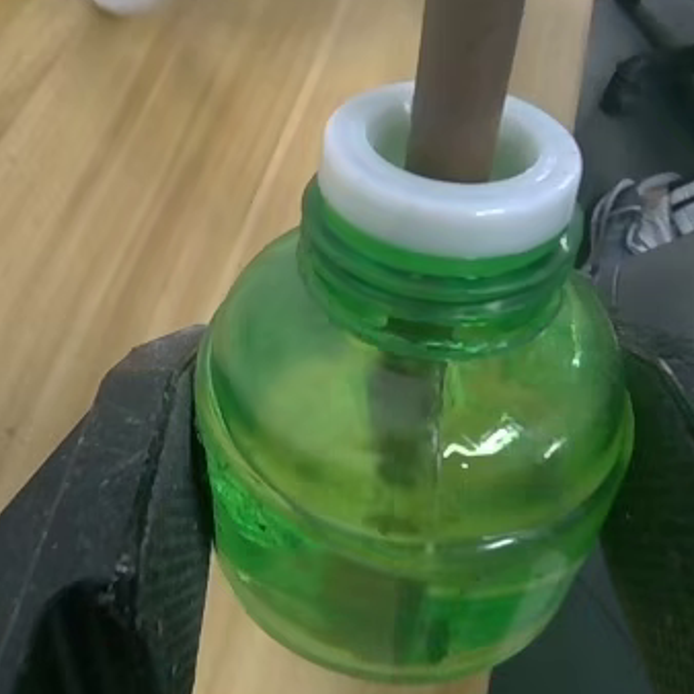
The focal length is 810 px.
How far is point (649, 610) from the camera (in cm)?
7.2
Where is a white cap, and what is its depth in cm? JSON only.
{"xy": [508, 214], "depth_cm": 5.9}
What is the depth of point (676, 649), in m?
0.069
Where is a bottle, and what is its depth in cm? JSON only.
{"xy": [417, 423], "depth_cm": 6.7}
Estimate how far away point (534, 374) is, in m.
0.069
